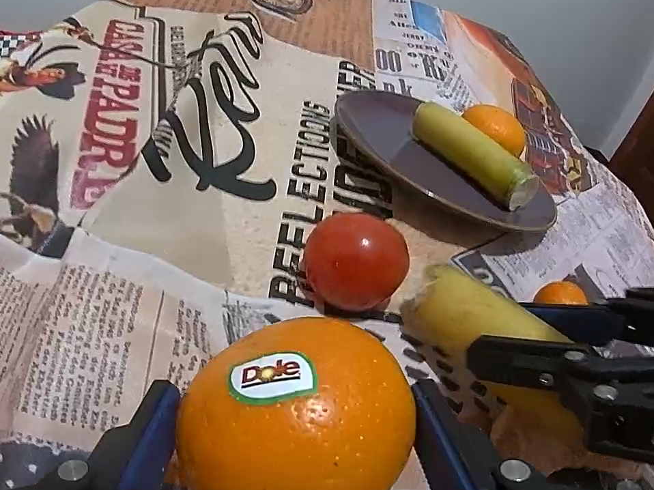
- With a single light equally far from each, which of the red tomato at column 353, row 259 or the Dole sticker at column 266, row 379 would shade a bigger patch of the surface behind it?
a: the red tomato b: the Dole sticker
- a
- Could the robot's hand less easily wrap fully around the red tomato at column 353, row 259 than around the Dole sticker at column 266, row 379?
a: no b: yes
- b
- Would the camera flash's light be weaker by the time it reached the small orange at column 296, row 428 than at the red tomato at column 353, row 259?
a: no b: yes
- a
